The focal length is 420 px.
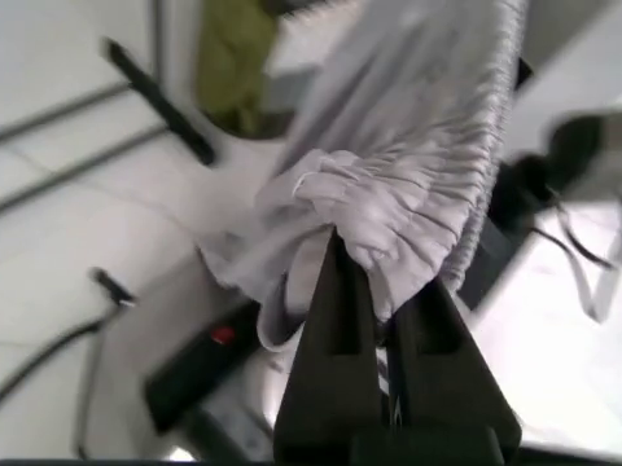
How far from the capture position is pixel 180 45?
1.14m

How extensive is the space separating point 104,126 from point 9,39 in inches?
12.00

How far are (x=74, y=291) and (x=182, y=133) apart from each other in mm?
415

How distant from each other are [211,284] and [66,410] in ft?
1.23

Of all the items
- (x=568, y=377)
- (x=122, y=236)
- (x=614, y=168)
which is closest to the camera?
(x=614, y=168)

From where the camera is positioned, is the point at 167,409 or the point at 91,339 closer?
the point at 167,409

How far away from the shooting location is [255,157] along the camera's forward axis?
106.1cm

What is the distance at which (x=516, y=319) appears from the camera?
1039 mm

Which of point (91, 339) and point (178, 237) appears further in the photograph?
point (178, 237)

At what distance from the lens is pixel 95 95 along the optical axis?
1004mm

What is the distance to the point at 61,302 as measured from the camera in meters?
0.81

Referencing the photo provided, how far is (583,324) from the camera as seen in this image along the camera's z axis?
1.13 meters

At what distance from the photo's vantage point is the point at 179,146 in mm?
1012

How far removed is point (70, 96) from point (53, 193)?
0.837 ft

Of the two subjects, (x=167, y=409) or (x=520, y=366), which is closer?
(x=167, y=409)

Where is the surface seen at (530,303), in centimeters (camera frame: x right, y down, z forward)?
(57.9, 18.6, 107.2)

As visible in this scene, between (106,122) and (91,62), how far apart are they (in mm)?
180

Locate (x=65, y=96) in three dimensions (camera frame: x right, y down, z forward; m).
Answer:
(-0.561, -0.313, 0.985)

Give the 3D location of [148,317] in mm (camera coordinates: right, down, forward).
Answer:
(-227, 119, 600)

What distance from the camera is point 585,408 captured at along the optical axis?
104.9 centimetres

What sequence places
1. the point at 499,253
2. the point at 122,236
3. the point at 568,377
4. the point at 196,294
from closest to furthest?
1. the point at 499,253
2. the point at 196,294
3. the point at 122,236
4. the point at 568,377

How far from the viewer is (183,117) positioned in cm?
100.4

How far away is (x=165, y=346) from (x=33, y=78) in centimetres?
77.1
